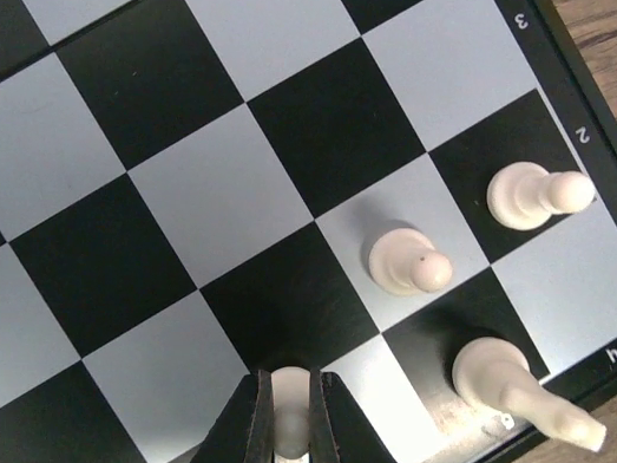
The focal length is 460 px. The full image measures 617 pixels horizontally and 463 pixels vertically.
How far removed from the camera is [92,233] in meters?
0.104

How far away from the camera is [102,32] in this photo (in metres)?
0.103

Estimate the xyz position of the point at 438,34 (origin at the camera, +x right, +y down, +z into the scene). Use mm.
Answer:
(31, -47, 111)

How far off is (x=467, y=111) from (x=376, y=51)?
0.026 meters

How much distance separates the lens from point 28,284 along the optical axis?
0.103 meters

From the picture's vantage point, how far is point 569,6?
0.433 ft

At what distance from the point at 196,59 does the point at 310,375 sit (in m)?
0.074

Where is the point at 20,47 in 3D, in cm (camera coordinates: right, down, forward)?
(-6.5, -4.2, 10.1)

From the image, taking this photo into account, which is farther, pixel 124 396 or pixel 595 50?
pixel 595 50

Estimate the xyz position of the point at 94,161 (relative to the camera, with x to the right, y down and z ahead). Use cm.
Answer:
(-4.9, -1.6, 10.4)

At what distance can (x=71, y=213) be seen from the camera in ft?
0.340

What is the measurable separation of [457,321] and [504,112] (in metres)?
0.052

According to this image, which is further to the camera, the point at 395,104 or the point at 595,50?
the point at 595,50

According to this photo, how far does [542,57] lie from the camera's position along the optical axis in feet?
0.376

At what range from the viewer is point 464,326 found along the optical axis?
11.4cm

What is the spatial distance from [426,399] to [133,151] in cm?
9.2

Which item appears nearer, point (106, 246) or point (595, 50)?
point (106, 246)

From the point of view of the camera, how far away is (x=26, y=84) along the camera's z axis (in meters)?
0.102

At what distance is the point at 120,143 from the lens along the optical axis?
0.104 meters

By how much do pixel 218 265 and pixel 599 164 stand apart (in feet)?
0.318

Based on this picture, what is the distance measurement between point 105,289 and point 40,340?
0.063 feet
